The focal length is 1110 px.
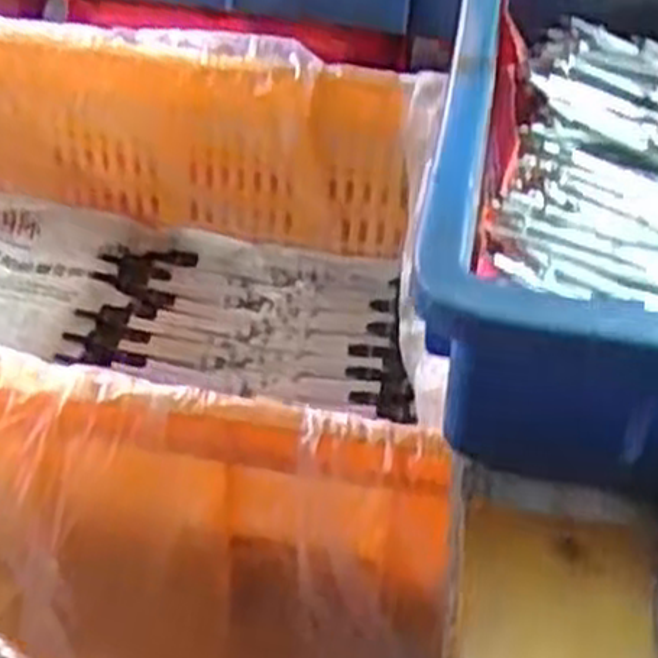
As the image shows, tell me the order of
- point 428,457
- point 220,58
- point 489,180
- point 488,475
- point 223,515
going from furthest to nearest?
point 220,58 > point 223,515 > point 428,457 > point 489,180 > point 488,475

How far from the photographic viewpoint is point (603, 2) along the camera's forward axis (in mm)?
536

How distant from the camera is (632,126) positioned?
0.453 metres

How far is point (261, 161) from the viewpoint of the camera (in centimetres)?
79.9

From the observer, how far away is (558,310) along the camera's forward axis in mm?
289

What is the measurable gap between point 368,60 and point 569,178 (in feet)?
1.301

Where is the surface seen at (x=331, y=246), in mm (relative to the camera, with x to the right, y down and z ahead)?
(2, -62, 840)

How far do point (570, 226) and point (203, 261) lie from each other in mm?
478

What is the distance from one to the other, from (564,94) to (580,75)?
1.4 cm

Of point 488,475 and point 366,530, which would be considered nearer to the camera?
point 488,475

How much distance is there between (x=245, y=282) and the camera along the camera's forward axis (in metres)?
0.849

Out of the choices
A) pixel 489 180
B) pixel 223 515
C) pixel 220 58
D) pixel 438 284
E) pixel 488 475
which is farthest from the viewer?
pixel 220 58

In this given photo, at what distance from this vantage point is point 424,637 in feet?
1.929

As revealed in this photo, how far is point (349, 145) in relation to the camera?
2.693ft

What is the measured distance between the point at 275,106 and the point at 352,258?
132 mm

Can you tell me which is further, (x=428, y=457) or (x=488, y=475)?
(x=428, y=457)

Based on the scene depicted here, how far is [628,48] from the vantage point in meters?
0.480

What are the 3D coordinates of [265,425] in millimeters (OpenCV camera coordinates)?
(-30, 45, 521)

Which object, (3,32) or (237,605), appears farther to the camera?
(3,32)

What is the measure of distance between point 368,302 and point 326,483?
0.306m

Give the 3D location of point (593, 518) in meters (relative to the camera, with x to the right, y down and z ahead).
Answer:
(0.079, 0.056, 0.335)

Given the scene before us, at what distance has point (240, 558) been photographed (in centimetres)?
59.6

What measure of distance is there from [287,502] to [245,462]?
0.034 meters
